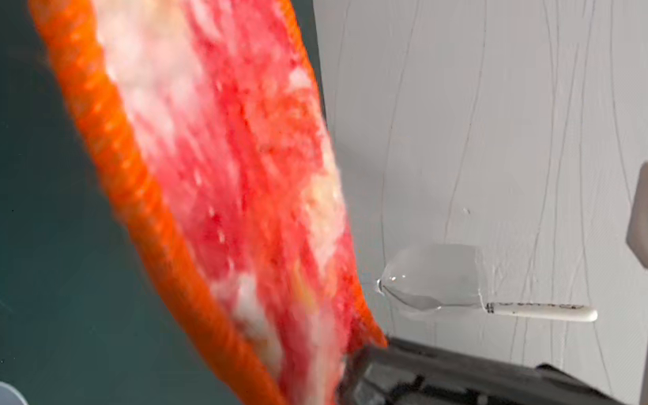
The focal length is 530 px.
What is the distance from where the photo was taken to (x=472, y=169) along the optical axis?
26.36 inches

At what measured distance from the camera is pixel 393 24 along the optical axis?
0.718m

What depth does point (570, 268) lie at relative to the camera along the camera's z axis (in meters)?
0.626

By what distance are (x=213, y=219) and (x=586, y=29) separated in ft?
2.136

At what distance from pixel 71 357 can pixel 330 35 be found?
0.570m

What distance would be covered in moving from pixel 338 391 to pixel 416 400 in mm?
20

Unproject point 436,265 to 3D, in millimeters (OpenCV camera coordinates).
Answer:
(105, 55, 523)

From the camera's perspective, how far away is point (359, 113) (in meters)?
0.728

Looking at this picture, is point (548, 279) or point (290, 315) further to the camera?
point (548, 279)

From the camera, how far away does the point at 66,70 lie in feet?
0.243

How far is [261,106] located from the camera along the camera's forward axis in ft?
0.384

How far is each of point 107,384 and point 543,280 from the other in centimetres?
49.6

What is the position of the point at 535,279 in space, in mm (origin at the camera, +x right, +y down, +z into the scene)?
(239, 80, 640)

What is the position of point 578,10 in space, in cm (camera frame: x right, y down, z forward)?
(29.3, -21.1, 63.6)

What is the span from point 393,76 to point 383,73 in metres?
0.015

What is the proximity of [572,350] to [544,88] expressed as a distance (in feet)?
0.919

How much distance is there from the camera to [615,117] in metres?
0.617

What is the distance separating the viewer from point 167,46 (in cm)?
9.0

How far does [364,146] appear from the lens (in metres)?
0.722
